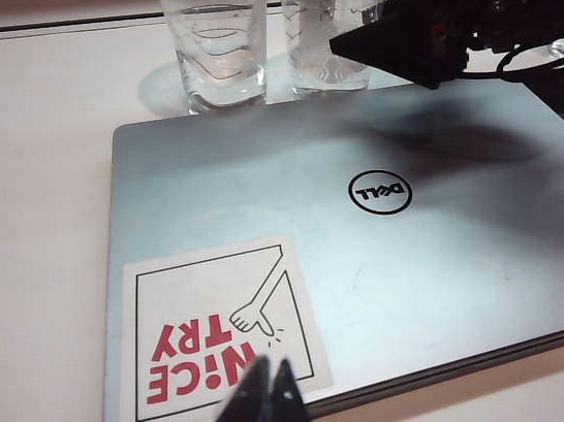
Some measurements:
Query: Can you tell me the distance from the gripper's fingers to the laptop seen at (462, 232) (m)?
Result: 0.202m
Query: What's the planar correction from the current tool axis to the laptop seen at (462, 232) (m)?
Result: right 0.091m; down 0.076m
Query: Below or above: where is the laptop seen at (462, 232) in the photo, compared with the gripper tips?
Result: above
